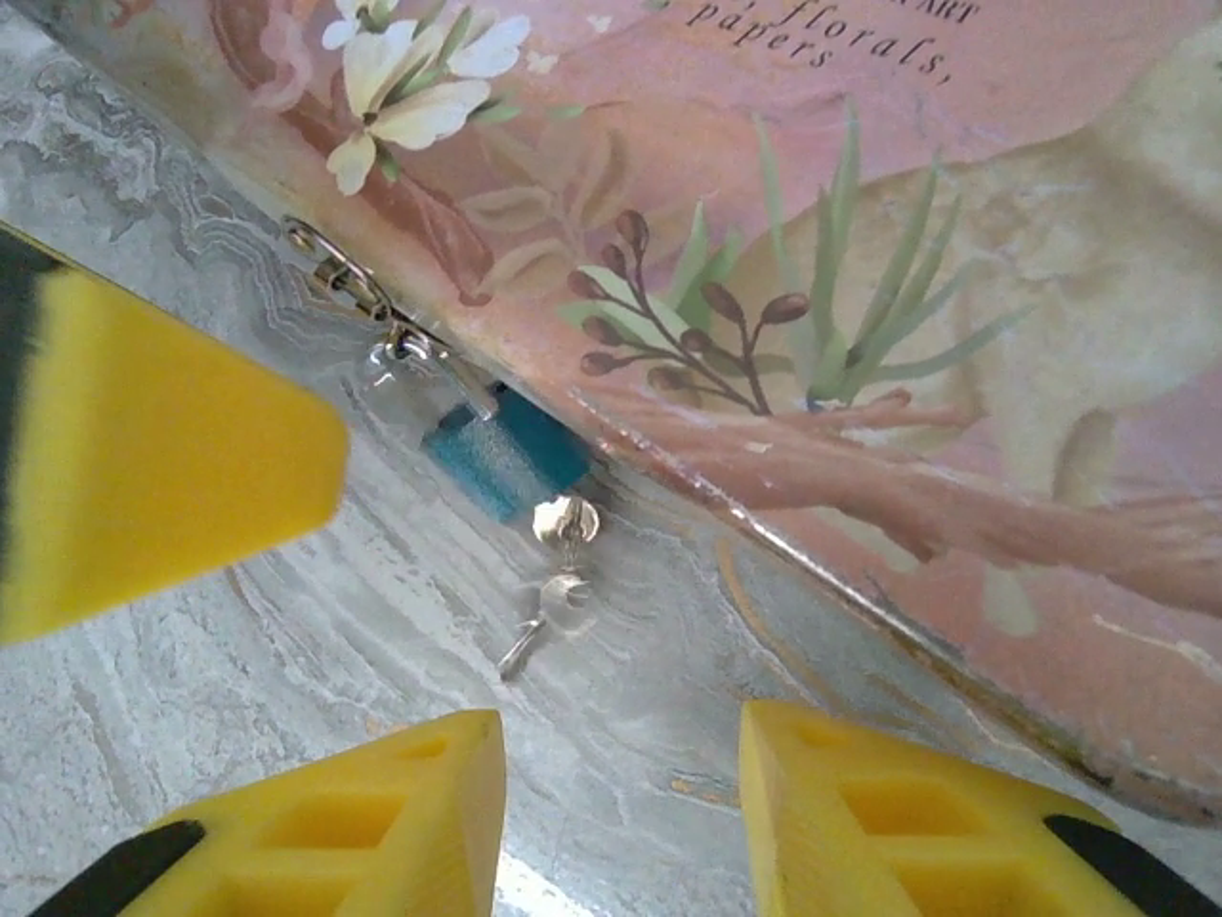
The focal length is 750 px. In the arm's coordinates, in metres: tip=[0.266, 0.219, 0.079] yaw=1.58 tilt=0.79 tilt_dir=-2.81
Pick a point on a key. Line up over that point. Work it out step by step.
Key: pixel (537, 625)
Spot straight below the gripper: (716, 714)
Gap right in the picture ~ -0.040 m
Gap up in the picture ~ 0.019 m
Picture right, in the arm's axes = (cos(yaw), sin(yaw)) = (cos(1.58), sin(1.58)) = (-0.009, 1.000)
Picture up, in the arm's axes = (-sin(yaw), cos(yaw)) = (-1.000, -0.009)
Move = gap right * picture right + gap up * picture up = -0.040 * (-0.009, 1.000) + 0.019 * (-1.000, -0.009) = (-0.019, -0.040) m
Goal = tip + move = (0.266, 0.219) + (-0.019, -0.040) = (0.247, 0.179) m
Distance to move = sqrt((-0.019)**2 + (-0.040)**2) = 0.044 m
Lined up before the move (within 0.02 m)? 0.044 >= 0.02, so no
